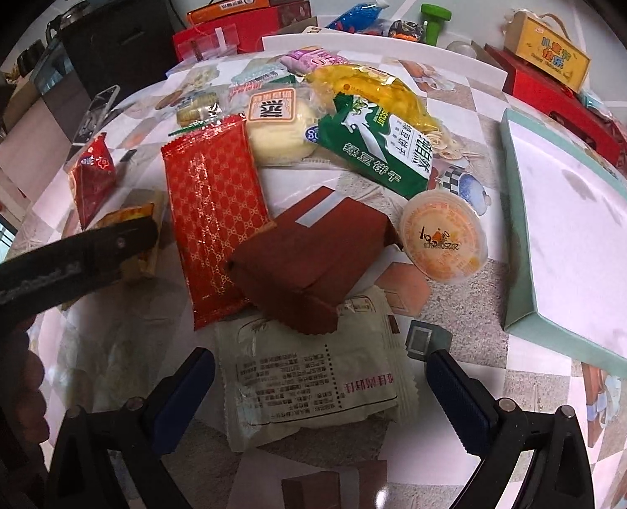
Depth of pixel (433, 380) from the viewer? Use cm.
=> 9.2
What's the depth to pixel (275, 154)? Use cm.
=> 15.9
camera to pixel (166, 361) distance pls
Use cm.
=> 11.6
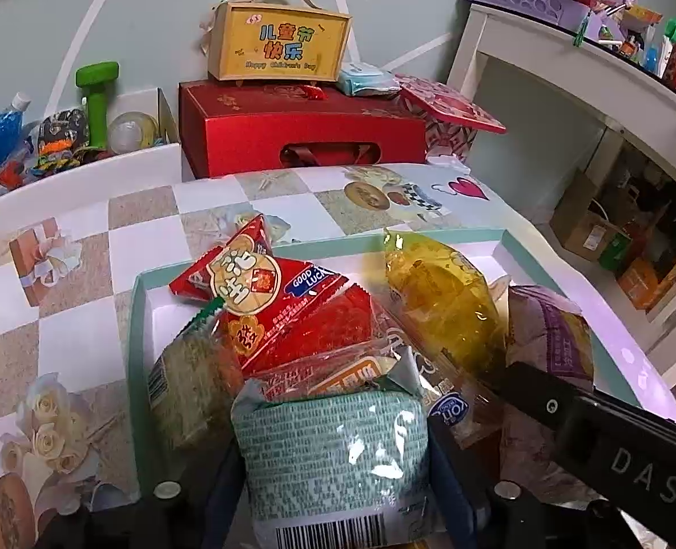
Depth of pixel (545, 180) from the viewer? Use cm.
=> 129.2
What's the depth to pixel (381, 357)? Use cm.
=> 13.2
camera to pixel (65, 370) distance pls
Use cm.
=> 15.8
